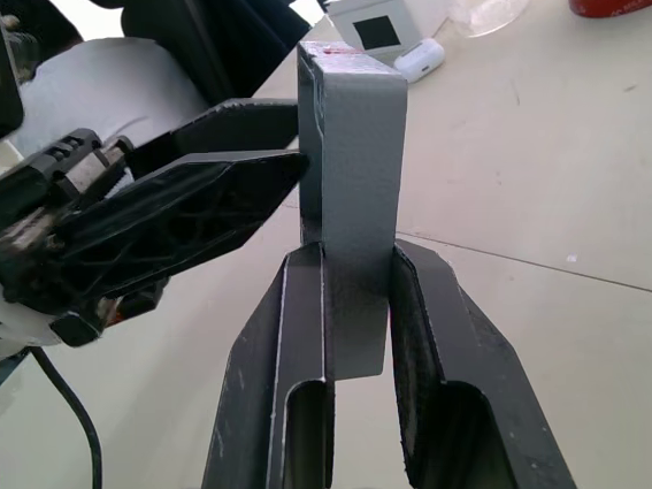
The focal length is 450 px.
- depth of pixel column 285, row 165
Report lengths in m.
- 0.111 m or so.
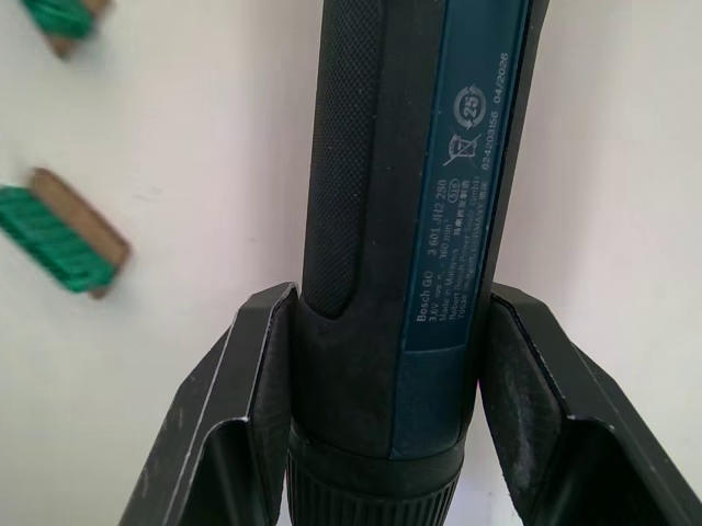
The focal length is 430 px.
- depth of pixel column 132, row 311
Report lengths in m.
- 0.144 m or so.
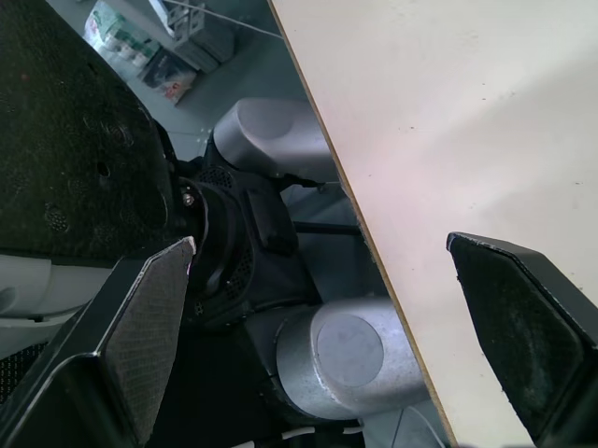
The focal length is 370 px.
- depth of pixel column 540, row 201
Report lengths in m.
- 0.133 m or so.
